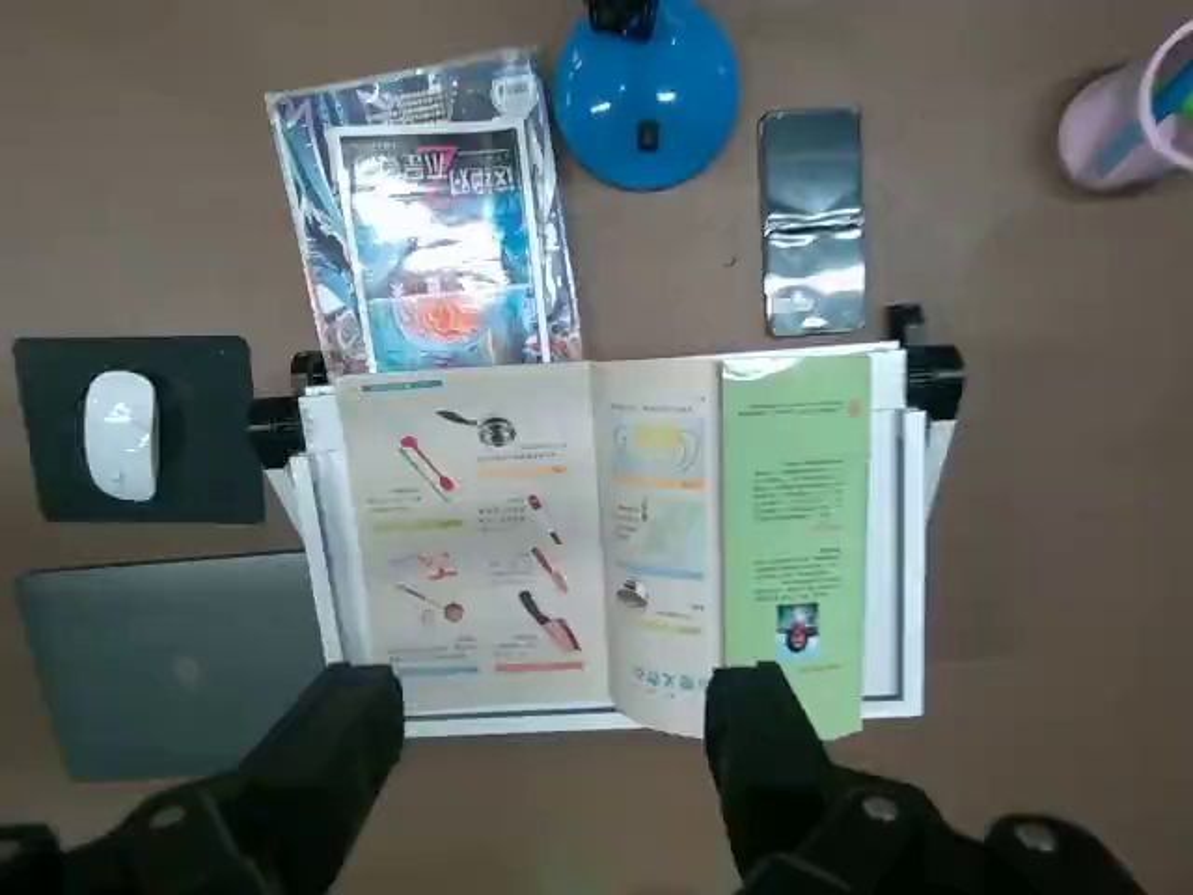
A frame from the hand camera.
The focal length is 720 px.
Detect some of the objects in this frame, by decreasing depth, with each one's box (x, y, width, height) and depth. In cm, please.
1. gray laptop: [17, 552, 307, 229]; 65.6 cm
2. black mouse pad: [13, 336, 252, 188]; 62.4 cm
3. white computer mouse: [84, 371, 74, 131]; 59.4 cm
4. plastic-wrapped blue book: [267, 50, 313, 325]; 54.4 cm
5. blue round lamp base: [554, 0, 184, 190]; 53.9 cm
6. pink pen cup: [1057, 21, 136, 171]; 48.7 cm
7. open book: [337, 354, 534, 384]; 46.2 cm

